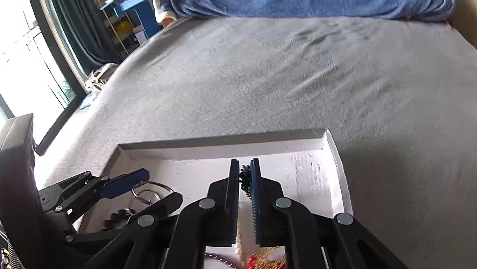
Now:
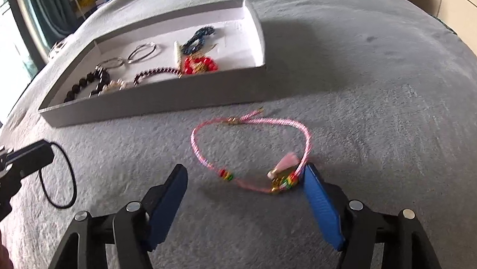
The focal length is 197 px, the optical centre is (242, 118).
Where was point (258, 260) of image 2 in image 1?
out of view
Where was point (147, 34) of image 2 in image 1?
[189, 155]
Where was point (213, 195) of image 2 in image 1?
out of view
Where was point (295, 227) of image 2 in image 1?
out of view
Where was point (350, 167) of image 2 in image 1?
out of view
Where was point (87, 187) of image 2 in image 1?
out of view
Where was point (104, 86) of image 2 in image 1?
hidden
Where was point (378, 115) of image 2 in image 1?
out of view
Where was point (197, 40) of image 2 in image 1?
hidden
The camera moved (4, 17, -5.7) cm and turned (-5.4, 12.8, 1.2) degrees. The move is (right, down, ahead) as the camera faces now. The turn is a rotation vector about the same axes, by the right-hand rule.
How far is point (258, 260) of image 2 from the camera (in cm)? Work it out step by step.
Match in image 1: out of view, so can't triangulate
Estimated depth ≈ 8.8 cm
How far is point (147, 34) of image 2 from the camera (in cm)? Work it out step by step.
Match in image 1: (189, 155)
Lens distortion: too large to triangulate
Estimated depth ≈ 28.3 cm
